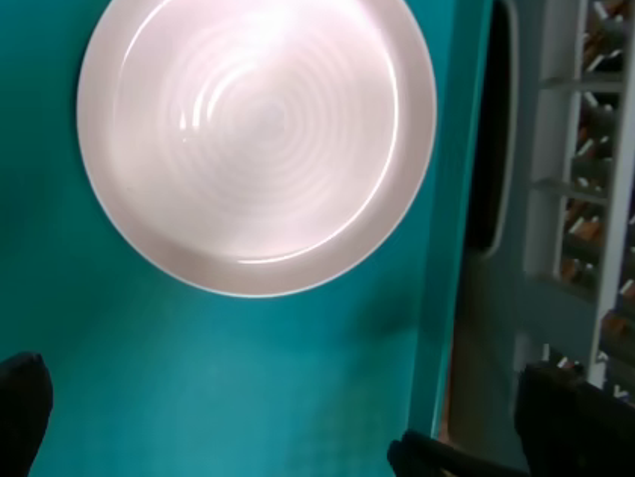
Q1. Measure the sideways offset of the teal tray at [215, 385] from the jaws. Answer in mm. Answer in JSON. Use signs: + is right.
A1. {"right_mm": -43}

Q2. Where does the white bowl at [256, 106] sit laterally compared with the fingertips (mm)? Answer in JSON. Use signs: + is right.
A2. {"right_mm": -16}

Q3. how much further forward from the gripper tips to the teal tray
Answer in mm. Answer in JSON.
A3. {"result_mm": 150}

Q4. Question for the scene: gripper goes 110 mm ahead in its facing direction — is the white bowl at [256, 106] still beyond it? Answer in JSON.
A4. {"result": true}

